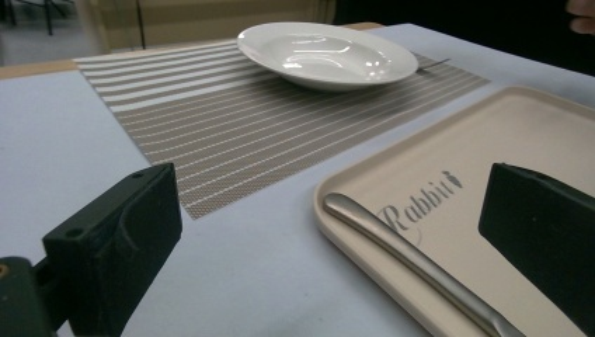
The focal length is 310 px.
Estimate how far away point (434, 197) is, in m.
0.217
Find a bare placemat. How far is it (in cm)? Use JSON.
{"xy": [214, 115], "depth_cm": 27.9}
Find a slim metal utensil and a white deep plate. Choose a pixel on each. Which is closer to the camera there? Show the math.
Slim metal utensil: at (341, 207), depth ≈ 19.1 cm
White deep plate: at (329, 58), depth ≈ 41.7 cm
Comparison: 19.1 < 41.7
Answer: slim metal utensil
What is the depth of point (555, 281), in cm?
7.4
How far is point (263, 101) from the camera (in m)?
0.311
